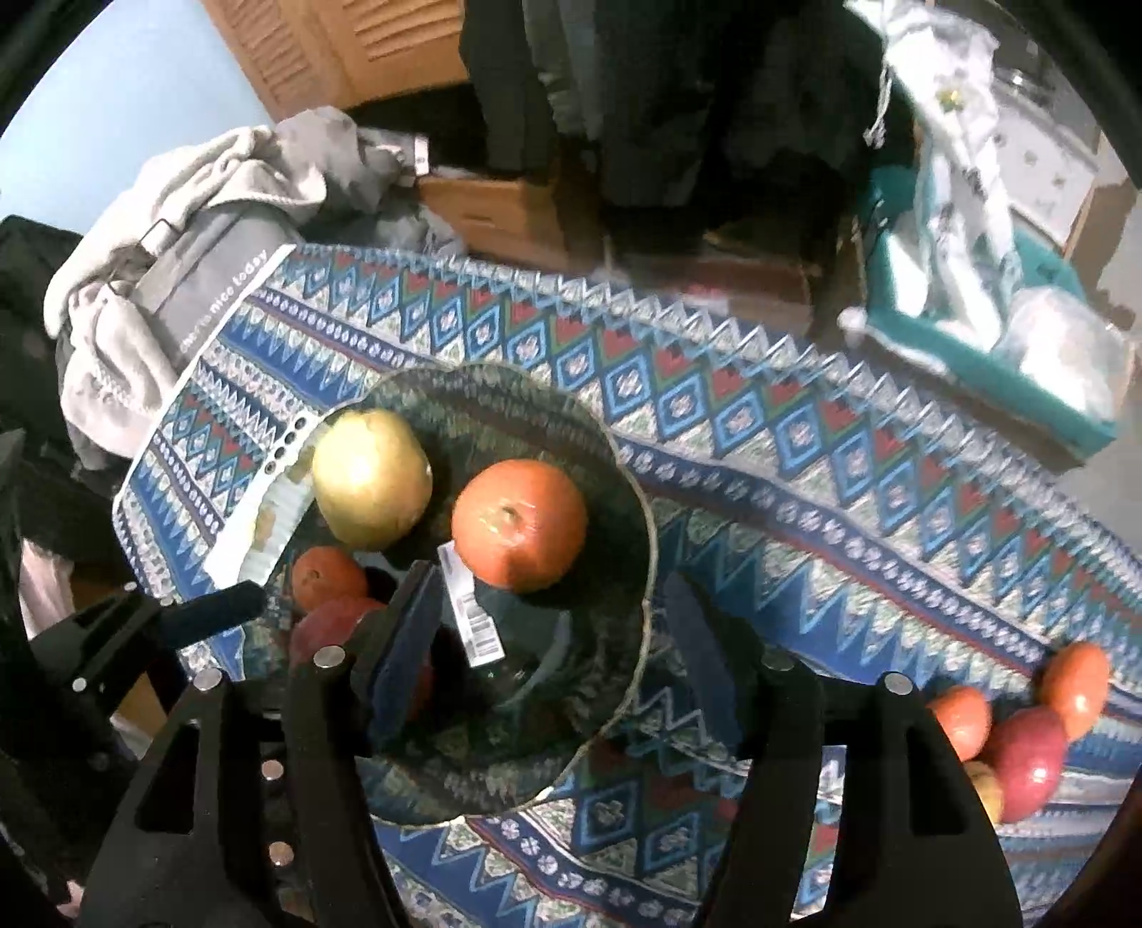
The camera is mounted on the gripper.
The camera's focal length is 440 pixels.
the round orange_width (cm) = 6
the patterned blue worktop at (821, 457) / the round orange at (520, 525) distance (cm) = 16
